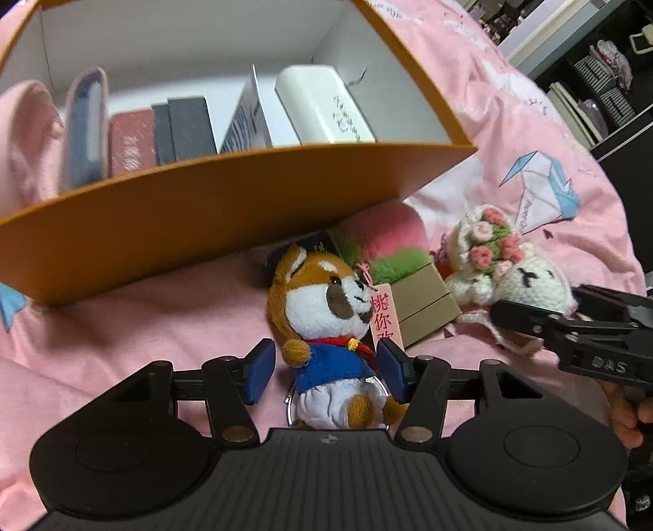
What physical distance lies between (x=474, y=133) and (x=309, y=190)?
0.227m

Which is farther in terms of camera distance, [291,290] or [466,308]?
[466,308]

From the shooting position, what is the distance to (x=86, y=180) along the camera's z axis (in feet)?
0.294

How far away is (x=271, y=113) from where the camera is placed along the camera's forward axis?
255 mm

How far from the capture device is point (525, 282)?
17.5 centimetres

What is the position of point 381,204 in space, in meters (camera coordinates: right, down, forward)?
(0.042, -0.054, 0.232)

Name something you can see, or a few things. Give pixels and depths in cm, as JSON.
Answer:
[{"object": "pink tag", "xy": [384, 323], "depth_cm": 20.2}]

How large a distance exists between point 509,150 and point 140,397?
35.4cm

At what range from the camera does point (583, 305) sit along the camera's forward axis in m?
0.178

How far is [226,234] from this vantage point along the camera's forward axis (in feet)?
0.560

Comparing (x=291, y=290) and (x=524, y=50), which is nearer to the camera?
(x=291, y=290)

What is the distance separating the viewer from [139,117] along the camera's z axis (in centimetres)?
11.5

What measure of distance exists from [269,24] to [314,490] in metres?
0.343

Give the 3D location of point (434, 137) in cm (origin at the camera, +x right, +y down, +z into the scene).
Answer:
(8.4, -10.6, 21.2)

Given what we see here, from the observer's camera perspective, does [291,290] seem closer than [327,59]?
Yes

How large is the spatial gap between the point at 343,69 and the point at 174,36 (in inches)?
6.81

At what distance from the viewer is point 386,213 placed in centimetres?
22.8

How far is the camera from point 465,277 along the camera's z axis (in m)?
0.205
